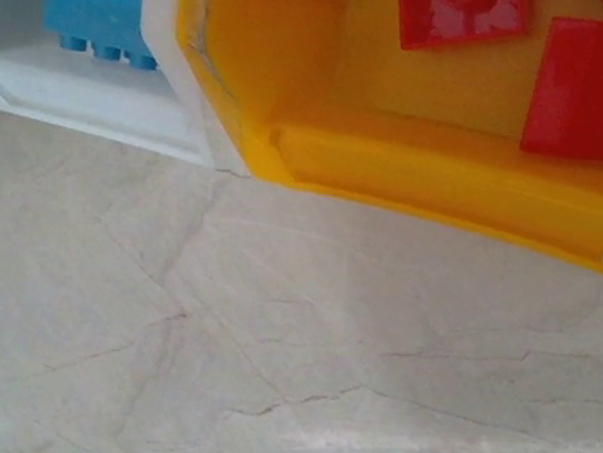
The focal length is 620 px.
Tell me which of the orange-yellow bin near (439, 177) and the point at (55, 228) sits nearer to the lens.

The orange-yellow bin near (439, 177) sits closer.

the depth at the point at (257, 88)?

Looks like 16.5 cm.

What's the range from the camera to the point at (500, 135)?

It's roughly 18.6 cm from the lens.

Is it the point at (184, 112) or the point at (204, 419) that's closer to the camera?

The point at (184, 112) is in front.

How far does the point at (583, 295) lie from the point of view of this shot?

19.2 cm from the camera.

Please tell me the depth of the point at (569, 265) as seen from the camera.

It's roughly 19.3 cm from the lens.

